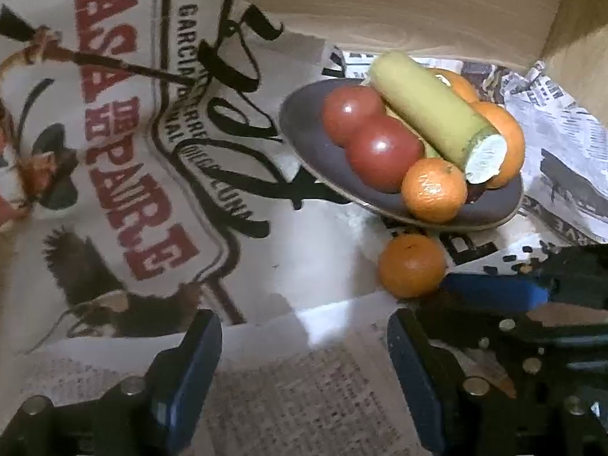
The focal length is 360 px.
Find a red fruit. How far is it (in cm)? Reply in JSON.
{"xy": [384, 146], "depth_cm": 19.5}
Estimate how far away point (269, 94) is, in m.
0.293
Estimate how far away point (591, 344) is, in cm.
9.0
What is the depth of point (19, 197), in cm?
16.5
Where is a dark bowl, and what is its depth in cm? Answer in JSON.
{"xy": [300, 113], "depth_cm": 25.9}
